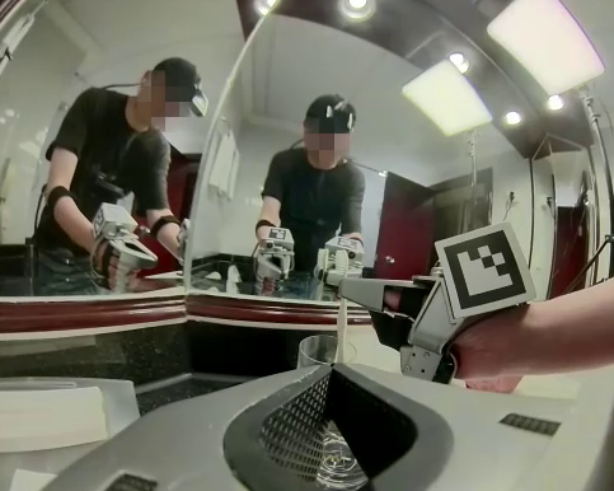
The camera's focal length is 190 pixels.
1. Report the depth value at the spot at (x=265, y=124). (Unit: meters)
1.673 meters
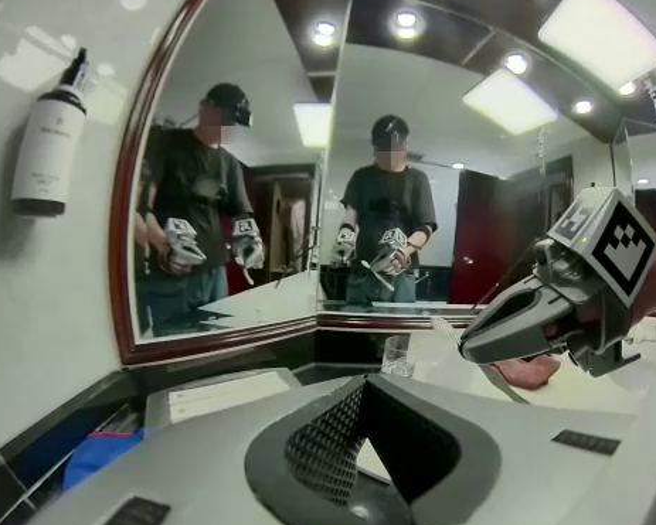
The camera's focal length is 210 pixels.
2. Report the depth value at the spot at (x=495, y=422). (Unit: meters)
0.043 meters
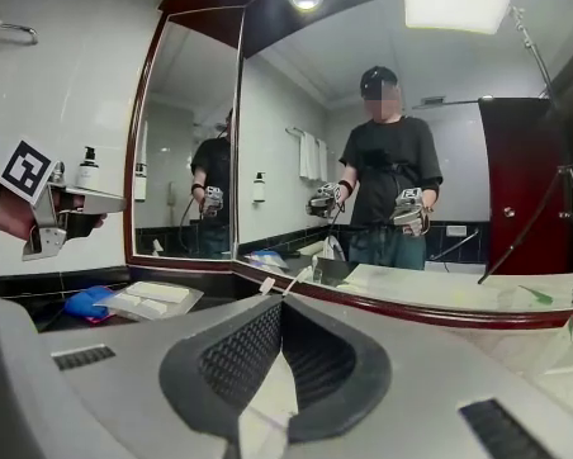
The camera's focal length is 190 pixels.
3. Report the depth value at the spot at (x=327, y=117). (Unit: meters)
1.747 meters
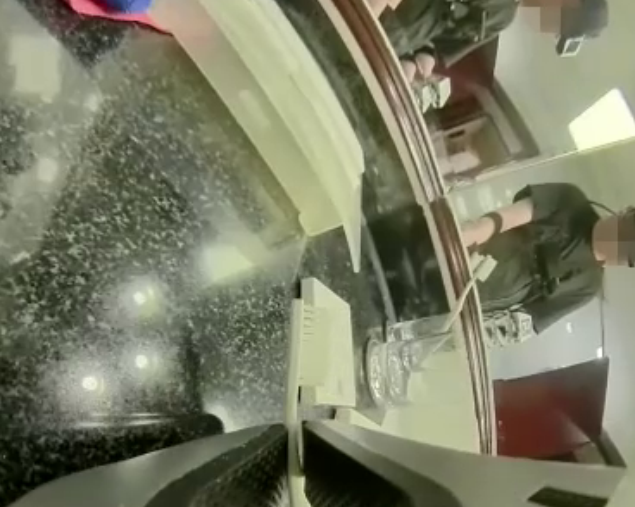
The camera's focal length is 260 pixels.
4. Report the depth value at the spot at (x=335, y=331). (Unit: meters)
0.186 meters
